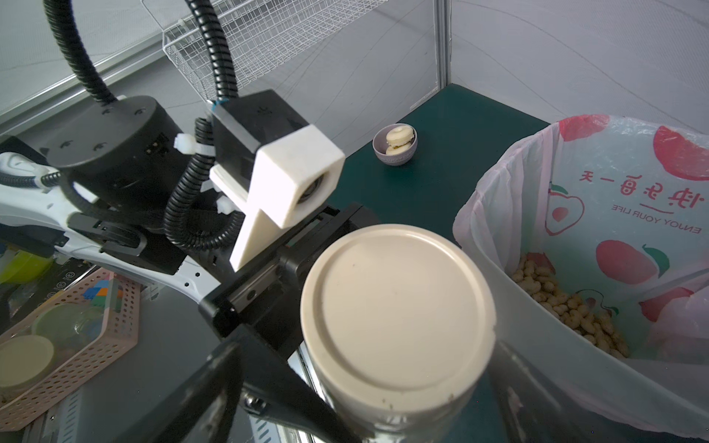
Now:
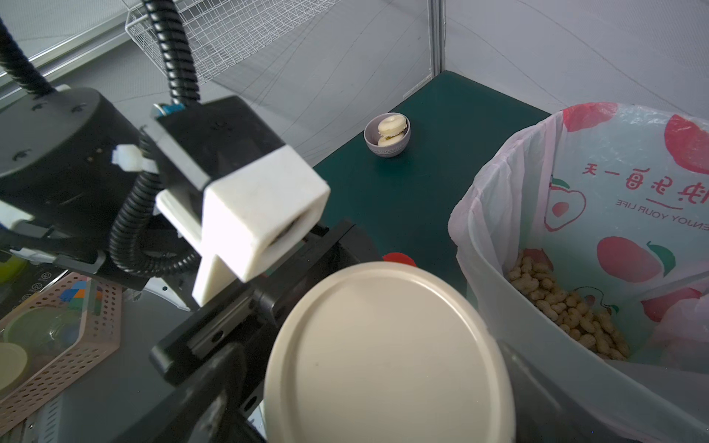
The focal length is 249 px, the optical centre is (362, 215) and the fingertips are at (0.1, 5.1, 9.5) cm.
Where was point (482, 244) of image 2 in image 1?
[484, 244]
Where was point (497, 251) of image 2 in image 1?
[499, 252]
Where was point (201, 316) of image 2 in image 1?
[237, 277]
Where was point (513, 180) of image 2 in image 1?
[513, 186]
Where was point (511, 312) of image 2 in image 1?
[516, 308]
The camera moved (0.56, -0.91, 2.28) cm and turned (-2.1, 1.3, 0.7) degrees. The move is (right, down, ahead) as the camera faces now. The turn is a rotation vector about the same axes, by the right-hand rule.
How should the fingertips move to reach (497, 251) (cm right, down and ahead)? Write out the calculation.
Same point in image 1: (499, 252)
Lens distortion: small
With the camera's turn undone = (499, 252) rotated by (2.1, -1.3, -0.7) degrees = (491, 241)
Disparity in y = 241 − 251 = -10 px
Pixels from centre = 241 − 215 = 26 px
Depth = (focal length × move down − pixels from centre × move ahead) / disparity = (249 × (-0.91) − 26 × 2.28) / (-10) = (-226.59 − 59.28) / (-10) = -285.87 / (-10) = 28.6 cm
Right of the camera ≈ 15.4 cm
Down from the camera ≈ 3.9 cm
Offset = (right, down, depth) − fingertips = (15.4, 3.9, 28.6) − (0.1, 5.1, 9.5) = (15.3, -1.2, 19.1) cm
Between the fingers? no
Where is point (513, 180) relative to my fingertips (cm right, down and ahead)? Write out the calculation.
Same point in image 1: (513, 186)
Lens distortion: small
With the camera's turn undone = (513, 186) rotated by (2.1, -1.3, -0.7) degrees = (506, 175)
Disparity in x = 506 − 513 = -7 px, too small to triangulate
Depth ≈ 24.7 cm
Right of the camera ≈ 14.9 cm
Down from the camera ≈ -3.2 cm
Offset = (right, down, depth) − fingertips = (14.9, -3.2, 24.7) − (0.1, 5.1, 9.5) = (14.8, -8.3, 15.2) cm
Between the fingers? no
